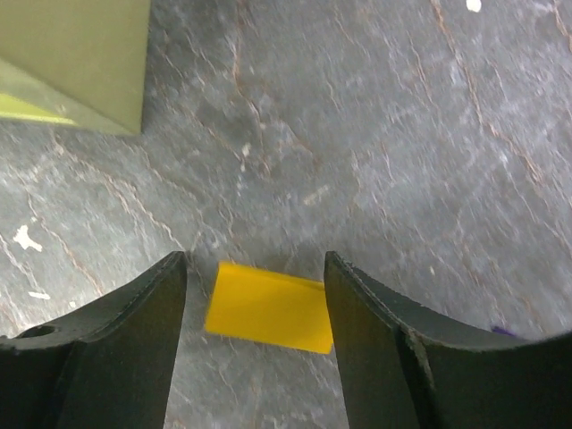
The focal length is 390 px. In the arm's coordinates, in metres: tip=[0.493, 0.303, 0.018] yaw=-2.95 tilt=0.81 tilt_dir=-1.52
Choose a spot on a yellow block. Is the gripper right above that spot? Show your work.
Yellow block: pixel (267, 308)
Going straight down, the gripper lands at: (252, 255)
Gap right in the image ≈ 0.004 m
Gap up in the image ≈ -0.019 m
Image right, in the arm's axes = (cos(yaw), sin(yaw)) = (cos(-2.95), sin(-2.95)) = (-0.982, -0.190)
Image up, in the arm's axes = (-sin(yaw), cos(yaw)) = (0.190, -0.982)
Move = gap right * image right + gap up * image up = 0.004 * (-0.982, -0.190) + (-0.019) * (0.190, -0.982) = (-0.008, 0.018) m
Target = tip + move = (0.493, 0.303) + (-0.008, 0.018) = (0.485, 0.321) m
Length of the move = sqrt((-0.008)^2 + 0.018^2) = 0.01970 m
Lined up (within 0.02 m)? 0.01970 < 0.02, so yes
